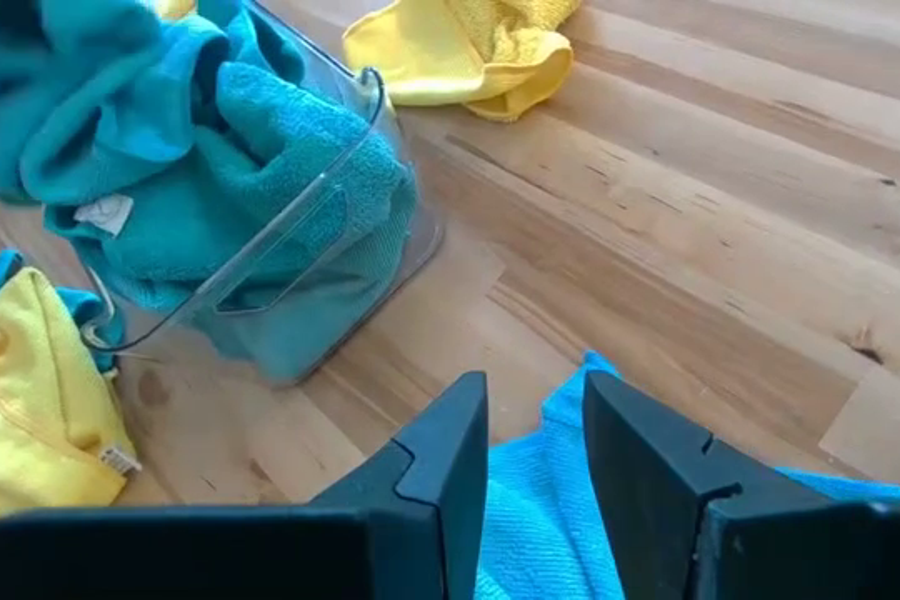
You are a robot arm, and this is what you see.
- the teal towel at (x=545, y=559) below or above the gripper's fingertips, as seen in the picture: below
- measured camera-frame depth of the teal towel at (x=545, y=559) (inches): 8.3
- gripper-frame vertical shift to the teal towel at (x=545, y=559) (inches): 4.4 down
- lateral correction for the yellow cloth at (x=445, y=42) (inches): 1.6 to the left
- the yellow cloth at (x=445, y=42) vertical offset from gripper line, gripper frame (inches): 3.6 up
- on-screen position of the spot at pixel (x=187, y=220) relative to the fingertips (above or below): above
